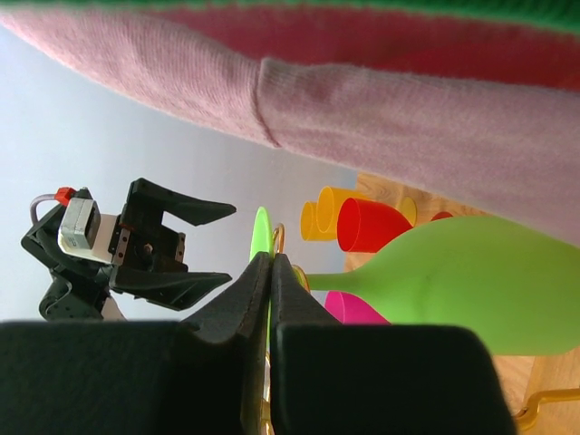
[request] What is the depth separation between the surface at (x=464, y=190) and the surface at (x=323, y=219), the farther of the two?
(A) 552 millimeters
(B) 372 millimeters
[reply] (A)
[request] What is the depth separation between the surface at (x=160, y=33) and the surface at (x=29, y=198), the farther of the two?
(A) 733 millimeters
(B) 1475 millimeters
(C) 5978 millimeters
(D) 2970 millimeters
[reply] (A)
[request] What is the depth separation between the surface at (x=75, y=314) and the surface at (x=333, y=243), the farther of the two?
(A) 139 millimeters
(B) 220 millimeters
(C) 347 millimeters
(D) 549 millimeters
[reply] (D)
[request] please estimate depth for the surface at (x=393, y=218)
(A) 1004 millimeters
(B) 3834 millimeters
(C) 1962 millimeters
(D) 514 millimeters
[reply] (D)
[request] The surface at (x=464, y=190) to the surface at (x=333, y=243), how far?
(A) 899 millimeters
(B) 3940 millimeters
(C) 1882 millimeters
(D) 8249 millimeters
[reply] (A)
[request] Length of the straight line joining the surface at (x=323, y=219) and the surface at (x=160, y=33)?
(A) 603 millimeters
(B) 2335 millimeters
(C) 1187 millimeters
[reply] (A)
